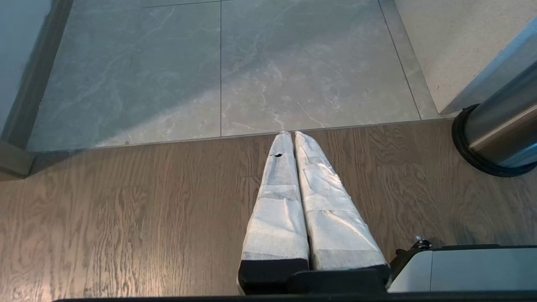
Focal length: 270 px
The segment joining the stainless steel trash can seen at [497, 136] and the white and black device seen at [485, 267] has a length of 16 inches.
